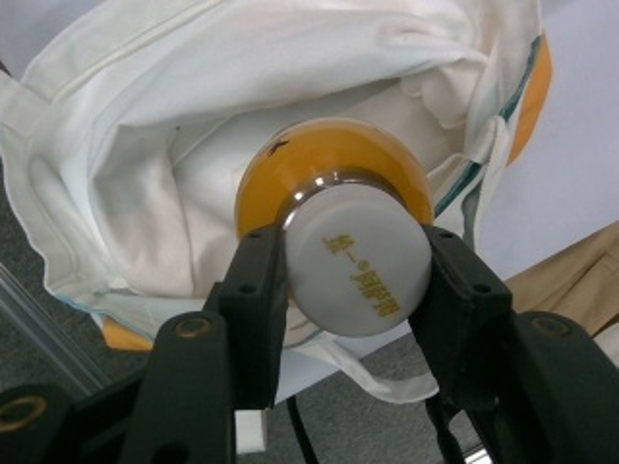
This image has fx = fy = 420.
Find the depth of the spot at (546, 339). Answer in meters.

Around 0.066 meters.

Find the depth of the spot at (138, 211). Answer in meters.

Around 0.256 meters.

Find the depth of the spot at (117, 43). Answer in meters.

Around 0.251 meters.

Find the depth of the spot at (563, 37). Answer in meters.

Around 0.290 meters.

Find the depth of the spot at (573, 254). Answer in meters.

Around 0.394 meters.

